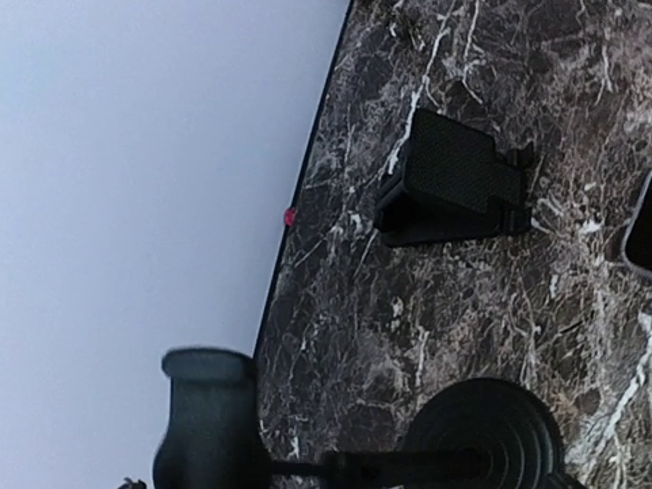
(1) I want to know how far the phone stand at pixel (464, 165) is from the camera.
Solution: 307 millimetres
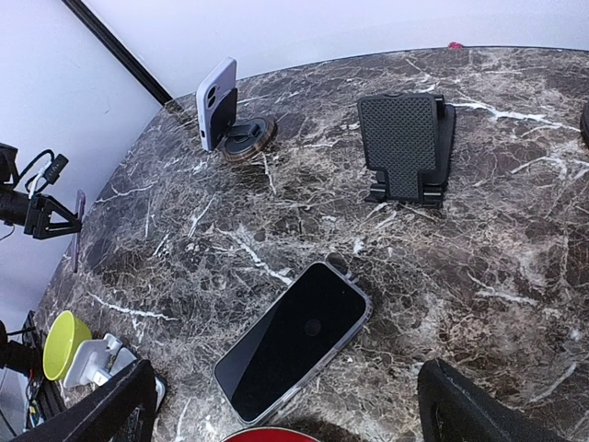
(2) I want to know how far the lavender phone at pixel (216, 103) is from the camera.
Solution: 385 millimetres
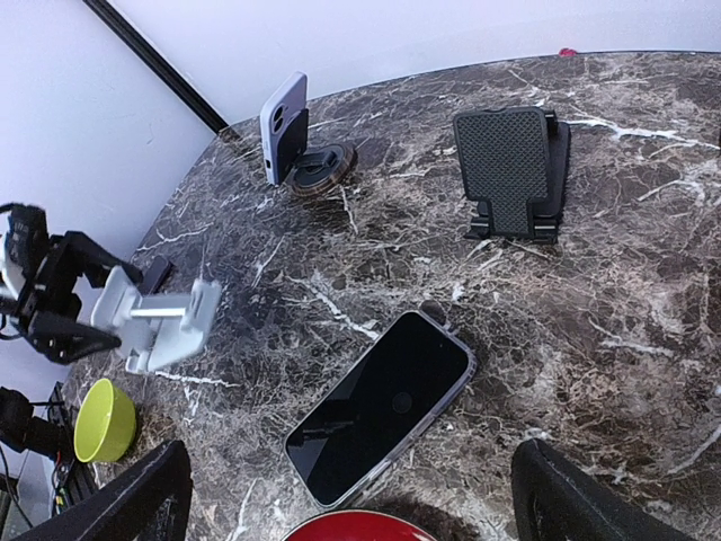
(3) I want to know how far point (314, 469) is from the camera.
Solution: 249 millimetres
